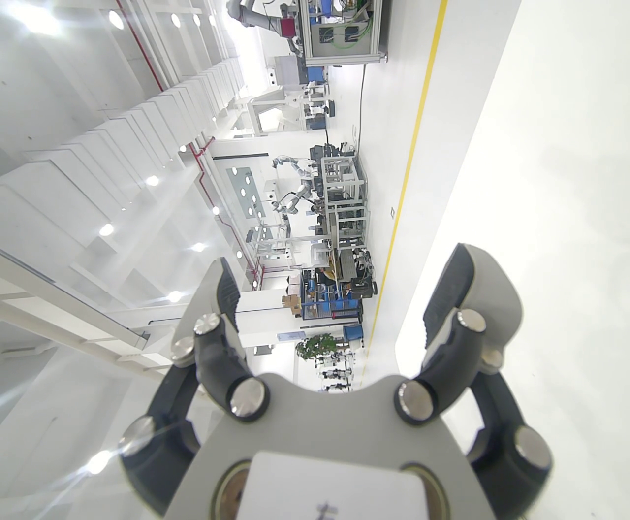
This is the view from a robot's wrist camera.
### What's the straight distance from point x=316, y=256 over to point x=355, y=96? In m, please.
3.1

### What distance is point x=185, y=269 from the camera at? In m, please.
5.5

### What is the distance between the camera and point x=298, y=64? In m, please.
5.3

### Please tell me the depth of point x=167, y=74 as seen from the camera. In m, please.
4.6

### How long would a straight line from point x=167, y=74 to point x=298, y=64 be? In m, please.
2.8

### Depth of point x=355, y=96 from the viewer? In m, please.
3.9

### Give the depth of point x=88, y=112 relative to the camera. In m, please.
3.6

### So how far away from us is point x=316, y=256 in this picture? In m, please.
4.7

